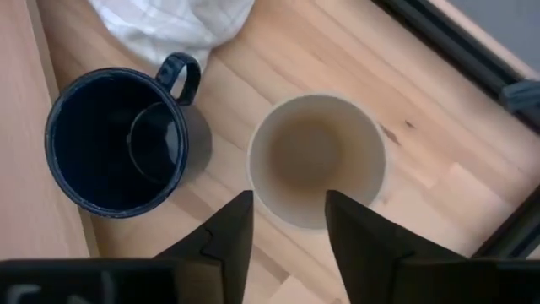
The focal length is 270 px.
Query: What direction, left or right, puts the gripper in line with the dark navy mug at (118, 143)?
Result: left
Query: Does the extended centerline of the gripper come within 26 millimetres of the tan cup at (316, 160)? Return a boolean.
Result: false
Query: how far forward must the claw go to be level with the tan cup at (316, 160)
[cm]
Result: 14.6 centimetres
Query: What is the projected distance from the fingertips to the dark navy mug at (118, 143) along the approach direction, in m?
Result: 0.142 metres
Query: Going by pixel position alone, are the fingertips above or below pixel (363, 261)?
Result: above
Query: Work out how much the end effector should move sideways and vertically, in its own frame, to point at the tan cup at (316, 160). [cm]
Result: right by 3.6 centimetres and down by 4.3 centimetres
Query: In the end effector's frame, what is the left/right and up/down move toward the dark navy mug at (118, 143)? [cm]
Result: left by 14.9 centimetres and down by 2.5 centimetres
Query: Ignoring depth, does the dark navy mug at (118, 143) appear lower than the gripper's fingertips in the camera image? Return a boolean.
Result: false
